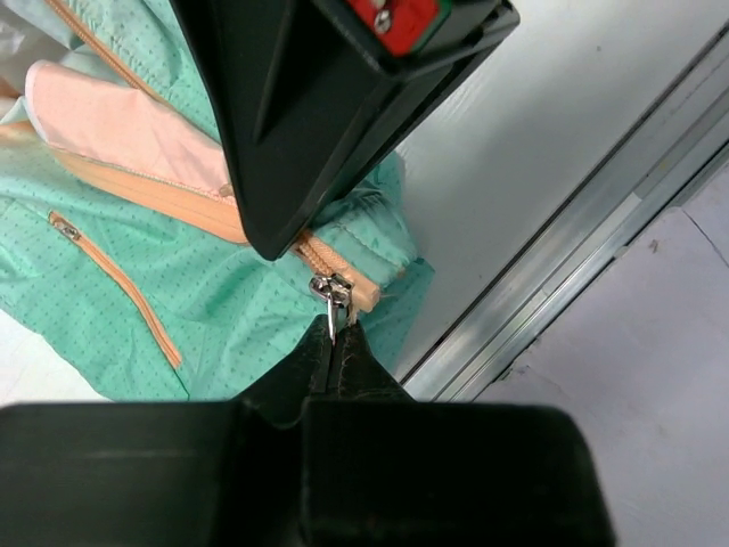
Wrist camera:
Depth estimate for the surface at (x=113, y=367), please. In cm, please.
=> about 30.9 cm
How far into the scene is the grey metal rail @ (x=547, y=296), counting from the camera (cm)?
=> about 26.1 cm
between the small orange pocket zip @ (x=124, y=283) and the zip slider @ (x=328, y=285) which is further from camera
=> the small orange pocket zip
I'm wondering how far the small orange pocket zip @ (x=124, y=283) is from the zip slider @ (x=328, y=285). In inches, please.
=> about 9.1 in
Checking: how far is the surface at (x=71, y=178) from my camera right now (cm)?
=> about 29.6 cm
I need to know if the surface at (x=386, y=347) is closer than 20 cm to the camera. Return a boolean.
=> false
